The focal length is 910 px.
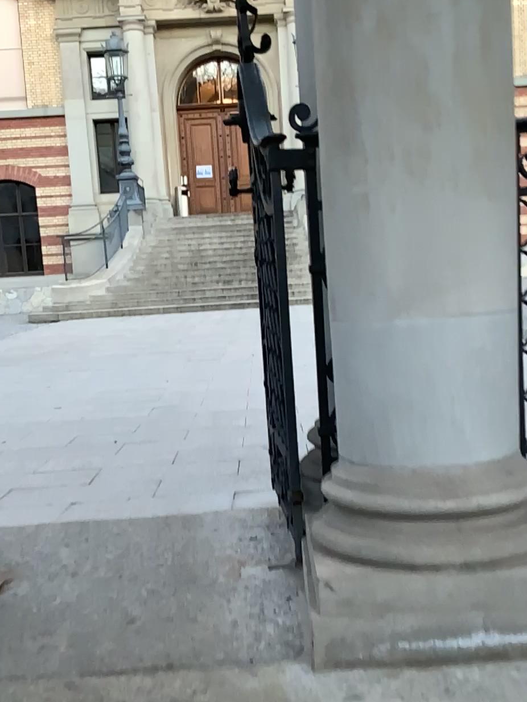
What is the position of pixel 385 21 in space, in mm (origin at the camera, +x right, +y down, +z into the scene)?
(225, -609, 1709)

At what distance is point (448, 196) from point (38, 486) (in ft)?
7.87

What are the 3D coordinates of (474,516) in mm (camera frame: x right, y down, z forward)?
(410, 322, 1748)

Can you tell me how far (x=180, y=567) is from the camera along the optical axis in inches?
93.9

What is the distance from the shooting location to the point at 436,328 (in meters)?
1.74

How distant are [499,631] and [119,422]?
3105 millimetres

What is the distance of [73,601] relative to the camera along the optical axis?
2.17m

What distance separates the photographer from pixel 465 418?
1.75 m

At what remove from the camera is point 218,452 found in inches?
155

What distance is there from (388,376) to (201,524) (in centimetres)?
131

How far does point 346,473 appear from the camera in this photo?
1867 millimetres

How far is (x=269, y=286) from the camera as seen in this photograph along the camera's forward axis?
2.30 m

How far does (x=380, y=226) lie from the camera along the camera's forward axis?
5.69 feet

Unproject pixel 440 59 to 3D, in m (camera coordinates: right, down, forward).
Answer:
(0.33, -0.54, 1.70)

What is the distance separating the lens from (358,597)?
1730mm
